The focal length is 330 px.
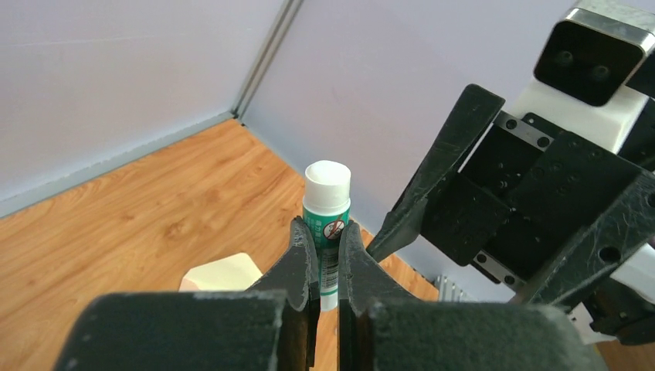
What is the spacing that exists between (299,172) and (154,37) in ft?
1.720

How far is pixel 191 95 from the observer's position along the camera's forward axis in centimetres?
70.0

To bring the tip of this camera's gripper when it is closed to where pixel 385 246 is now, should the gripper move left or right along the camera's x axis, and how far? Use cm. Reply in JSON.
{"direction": "right", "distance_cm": 2.7}

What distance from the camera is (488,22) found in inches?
25.36

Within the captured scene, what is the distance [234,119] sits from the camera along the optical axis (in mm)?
872

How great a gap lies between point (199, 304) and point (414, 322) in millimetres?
21

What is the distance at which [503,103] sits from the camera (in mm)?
183

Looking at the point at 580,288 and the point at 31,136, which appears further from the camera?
the point at 31,136

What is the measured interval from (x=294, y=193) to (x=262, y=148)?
151 millimetres

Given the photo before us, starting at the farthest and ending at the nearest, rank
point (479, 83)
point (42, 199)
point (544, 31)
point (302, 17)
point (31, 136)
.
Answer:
point (302, 17) → point (479, 83) → point (544, 31) → point (42, 199) → point (31, 136)

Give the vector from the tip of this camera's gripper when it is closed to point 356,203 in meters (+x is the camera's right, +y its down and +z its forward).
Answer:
(0.065, 0.025, 0.785)

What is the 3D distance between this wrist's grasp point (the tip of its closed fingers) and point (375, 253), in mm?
30

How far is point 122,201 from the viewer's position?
55.2cm

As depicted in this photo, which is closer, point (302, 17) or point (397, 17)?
point (397, 17)

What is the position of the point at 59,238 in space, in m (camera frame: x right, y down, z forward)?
(-0.385, 0.070, 0.464)

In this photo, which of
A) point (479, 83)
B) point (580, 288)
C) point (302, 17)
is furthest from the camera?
point (302, 17)

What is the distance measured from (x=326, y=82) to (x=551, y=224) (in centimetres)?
70.2

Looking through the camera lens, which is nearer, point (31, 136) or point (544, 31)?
point (31, 136)

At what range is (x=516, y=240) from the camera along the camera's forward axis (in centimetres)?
20.3

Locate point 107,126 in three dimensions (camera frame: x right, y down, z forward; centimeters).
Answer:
(-37.4, -10.3, 54.7)

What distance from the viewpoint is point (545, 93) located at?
191mm

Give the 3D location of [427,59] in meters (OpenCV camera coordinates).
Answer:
(0.201, -0.277, 0.712)

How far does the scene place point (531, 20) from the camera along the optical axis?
61.9 cm

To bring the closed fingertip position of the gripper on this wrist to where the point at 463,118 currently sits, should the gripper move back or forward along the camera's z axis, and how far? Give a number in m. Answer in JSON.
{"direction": "forward", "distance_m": 0.039}

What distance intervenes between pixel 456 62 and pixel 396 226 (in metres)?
0.638

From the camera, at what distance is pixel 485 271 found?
0.705 feet

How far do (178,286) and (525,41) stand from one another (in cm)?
75.9
